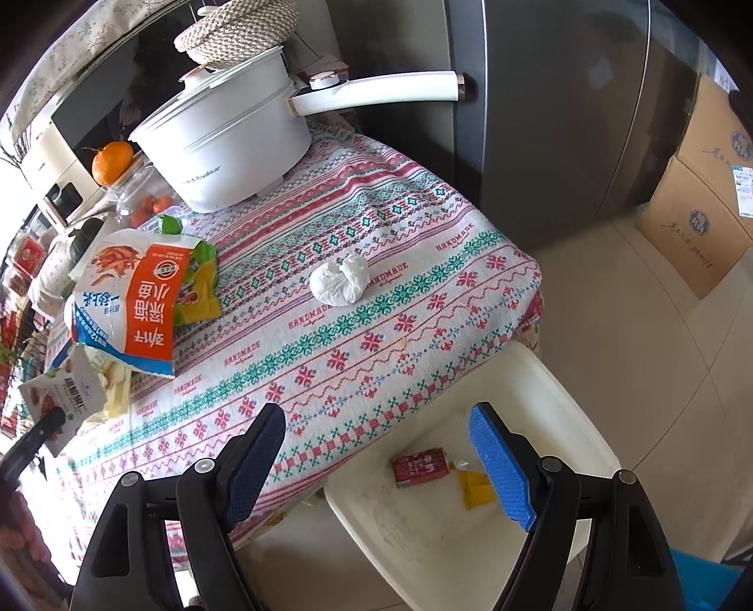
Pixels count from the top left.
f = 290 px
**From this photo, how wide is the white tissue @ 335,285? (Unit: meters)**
Looks like 0.046 meters.

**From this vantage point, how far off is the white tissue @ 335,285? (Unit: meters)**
Approximately 0.213 meters.

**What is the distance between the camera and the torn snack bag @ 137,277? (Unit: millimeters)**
205 millimeters or so.

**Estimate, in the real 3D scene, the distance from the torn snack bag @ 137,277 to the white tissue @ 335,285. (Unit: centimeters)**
They're about 20.3 centimeters apart.

